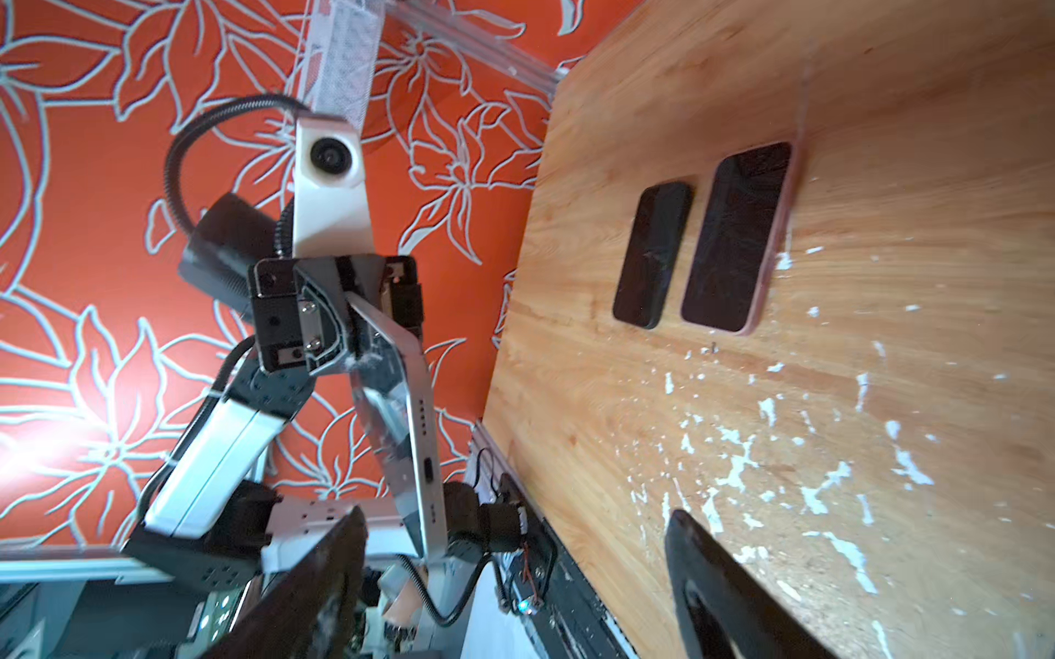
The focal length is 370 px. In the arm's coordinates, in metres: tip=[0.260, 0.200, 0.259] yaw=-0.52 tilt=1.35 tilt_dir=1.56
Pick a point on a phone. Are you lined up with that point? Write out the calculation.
Phone: at (665, 204)
Going straight down, the gripper lands at: (957, 542)
Offset right in the image: about -0.087 m
Offset up in the image: about 0.305 m
Image right, in the arm's axes = (cos(yaw), sin(yaw)) = (cos(-0.52), sin(-0.52)) = (0.868, -0.497)
Image up, in the arm's axes = (-sin(yaw), cos(yaw)) = (0.497, 0.868)
Move = offset right * image right + offset up * image up = -0.087 * (0.868, -0.497) + 0.305 * (0.497, 0.868) = (0.076, 0.308) m
Target = tip + move = (0.260, 0.200) + (0.076, 0.308) = (0.336, 0.508) m
Length of the move = sqrt(0.076^2 + 0.308^2) = 0.317 m
Lined up (within 0.02 m)? 0.317 >= 0.02, so no
